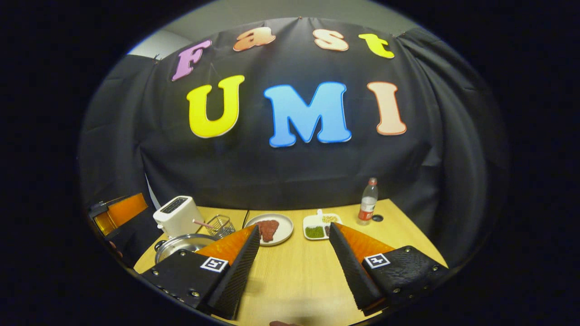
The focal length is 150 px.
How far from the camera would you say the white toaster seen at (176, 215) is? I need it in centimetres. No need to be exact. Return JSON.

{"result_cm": 40}

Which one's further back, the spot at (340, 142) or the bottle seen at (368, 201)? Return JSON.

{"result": "spot at (340, 142)"}

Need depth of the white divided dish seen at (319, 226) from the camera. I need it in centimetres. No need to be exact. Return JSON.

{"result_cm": 52}

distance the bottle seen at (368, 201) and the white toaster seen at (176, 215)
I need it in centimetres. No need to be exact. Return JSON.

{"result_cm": 73}

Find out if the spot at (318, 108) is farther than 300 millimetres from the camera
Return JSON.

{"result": true}

